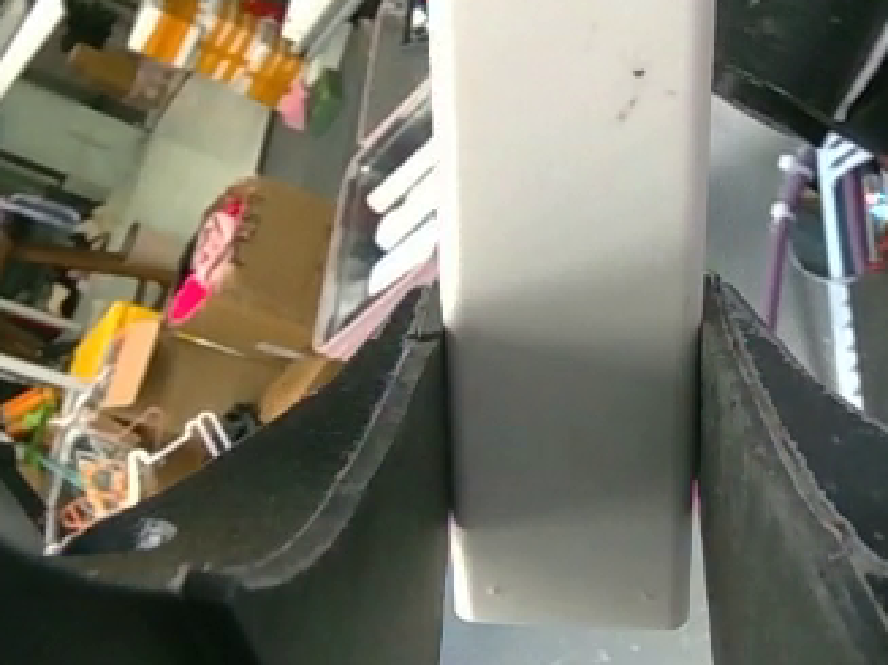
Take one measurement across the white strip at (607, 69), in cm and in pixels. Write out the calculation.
Actual span ≈ 2.9 cm
Edge pixels: (433, 69), (710, 69)
Apparent span = 710 - 433 = 277 px
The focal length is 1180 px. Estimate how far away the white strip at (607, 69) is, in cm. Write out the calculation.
Distance from the camera = focal length × actual span / apparent span = 1180 × 2.9 / 277 = 12.4 cm
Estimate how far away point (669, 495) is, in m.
0.138
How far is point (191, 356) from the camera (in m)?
2.397
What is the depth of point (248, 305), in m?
2.343
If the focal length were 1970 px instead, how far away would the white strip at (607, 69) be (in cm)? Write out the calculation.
Distance from the camera = focal length × actual span / apparent span = 1970 × 2.9 / 277 = 20.6 cm
